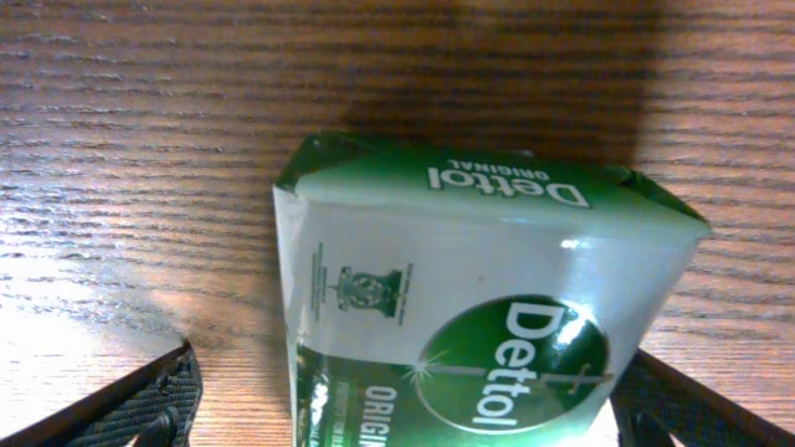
Q: What horizontal-and-vertical displacement aligns the gripper with the green-and-white packet? Answer in millimeters. Digits only. Use signs: + is left and up.
A: (-12, +45)
